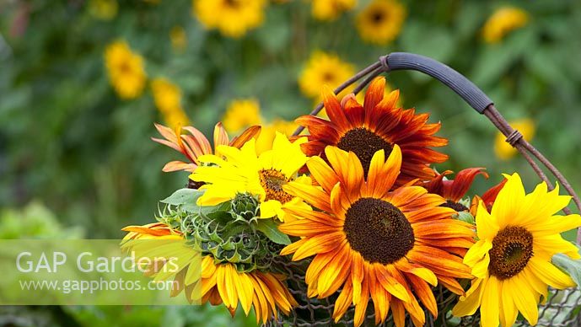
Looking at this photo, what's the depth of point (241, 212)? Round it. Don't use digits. one hundred twenty-two centimetres
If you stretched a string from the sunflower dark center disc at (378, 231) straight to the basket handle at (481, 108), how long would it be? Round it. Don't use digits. twenty-two centimetres
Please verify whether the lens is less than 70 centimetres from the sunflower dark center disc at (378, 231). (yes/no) no
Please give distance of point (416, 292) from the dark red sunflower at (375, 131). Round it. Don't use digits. eighteen centimetres
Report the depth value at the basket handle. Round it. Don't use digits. one hundred thirty-five centimetres
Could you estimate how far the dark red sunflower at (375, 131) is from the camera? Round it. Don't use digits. one hundred twenty-nine centimetres
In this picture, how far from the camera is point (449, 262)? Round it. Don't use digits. one hundred twenty centimetres
